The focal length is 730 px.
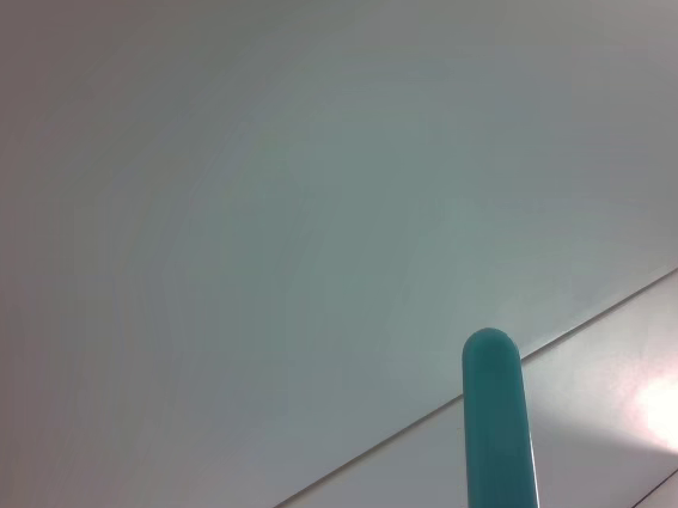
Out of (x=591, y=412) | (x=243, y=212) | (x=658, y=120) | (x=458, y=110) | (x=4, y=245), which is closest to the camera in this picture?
(x=4, y=245)

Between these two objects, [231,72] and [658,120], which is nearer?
[231,72]

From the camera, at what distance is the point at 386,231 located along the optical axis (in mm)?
518

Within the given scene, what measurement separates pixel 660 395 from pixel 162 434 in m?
0.708

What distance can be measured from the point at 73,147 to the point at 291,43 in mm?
137

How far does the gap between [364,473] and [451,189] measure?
0.246 meters

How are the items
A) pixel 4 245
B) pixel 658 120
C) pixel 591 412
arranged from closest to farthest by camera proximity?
pixel 4 245, pixel 658 120, pixel 591 412

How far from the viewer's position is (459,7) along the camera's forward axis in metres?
0.486

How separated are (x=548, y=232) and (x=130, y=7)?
0.412 meters

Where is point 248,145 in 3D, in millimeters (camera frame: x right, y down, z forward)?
(-53, -64, 428)

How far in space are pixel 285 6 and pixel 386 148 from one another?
12.1 centimetres

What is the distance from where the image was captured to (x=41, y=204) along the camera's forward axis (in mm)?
371

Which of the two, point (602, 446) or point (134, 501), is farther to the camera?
point (602, 446)

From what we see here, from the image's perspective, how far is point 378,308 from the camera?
1.779 feet

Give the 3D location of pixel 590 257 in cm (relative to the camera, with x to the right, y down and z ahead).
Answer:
(23.9, 0.3, 70.0)

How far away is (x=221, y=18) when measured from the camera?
1.296 ft

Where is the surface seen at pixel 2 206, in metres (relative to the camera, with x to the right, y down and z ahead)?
(-0.166, -0.024, 0.361)

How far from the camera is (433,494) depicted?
68.3cm

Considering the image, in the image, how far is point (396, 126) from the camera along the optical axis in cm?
48.9

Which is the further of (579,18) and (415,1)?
(579,18)

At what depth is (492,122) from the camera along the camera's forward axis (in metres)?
0.545

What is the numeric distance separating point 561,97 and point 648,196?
0.670ft

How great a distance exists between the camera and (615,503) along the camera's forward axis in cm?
98.6
